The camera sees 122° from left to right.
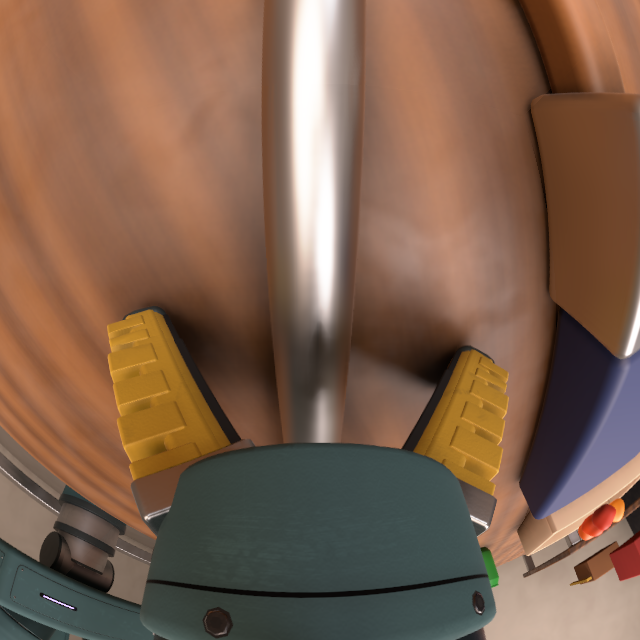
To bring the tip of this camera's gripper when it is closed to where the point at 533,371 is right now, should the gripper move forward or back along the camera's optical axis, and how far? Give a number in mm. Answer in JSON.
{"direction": "forward", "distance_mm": 19}

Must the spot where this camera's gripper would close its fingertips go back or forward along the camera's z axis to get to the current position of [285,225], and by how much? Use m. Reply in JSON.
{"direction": "back", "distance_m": 0.049}

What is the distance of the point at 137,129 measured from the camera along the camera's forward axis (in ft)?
0.229

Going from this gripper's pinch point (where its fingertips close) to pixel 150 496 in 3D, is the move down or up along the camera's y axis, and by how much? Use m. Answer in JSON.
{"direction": "down", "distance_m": 0.017}

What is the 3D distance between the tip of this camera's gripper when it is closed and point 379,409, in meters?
0.047

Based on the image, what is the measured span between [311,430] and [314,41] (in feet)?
0.382

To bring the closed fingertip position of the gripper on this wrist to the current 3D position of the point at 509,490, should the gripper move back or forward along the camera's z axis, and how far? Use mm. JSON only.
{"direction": "forward", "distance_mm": 114}

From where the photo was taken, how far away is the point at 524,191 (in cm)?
8.6

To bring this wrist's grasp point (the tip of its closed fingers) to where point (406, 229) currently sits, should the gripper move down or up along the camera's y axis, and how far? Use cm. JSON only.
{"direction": "up", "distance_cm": 4.6}

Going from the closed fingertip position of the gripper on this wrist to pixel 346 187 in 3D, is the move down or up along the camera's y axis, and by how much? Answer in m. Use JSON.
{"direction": "up", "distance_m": 0.046}

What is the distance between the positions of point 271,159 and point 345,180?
0.058 ft

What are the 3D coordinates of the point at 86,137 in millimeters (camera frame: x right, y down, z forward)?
(-80, -62, 67)

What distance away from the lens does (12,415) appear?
0.142m

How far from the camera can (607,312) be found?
6.9cm

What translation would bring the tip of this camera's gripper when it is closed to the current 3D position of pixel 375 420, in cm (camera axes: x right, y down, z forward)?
(3.0, 3.5, 2.6)

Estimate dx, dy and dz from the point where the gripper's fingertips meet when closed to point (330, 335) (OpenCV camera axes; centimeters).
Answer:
(0.6, -1.1, -3.3)

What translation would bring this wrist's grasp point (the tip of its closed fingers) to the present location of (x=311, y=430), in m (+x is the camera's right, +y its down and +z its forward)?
(0.000, 0.025, -0.012)

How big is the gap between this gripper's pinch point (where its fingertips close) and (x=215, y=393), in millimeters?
49

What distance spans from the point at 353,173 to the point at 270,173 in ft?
0.064

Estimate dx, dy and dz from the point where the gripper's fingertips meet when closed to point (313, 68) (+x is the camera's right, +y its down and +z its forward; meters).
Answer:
(0.001, -0.068, -0.070)
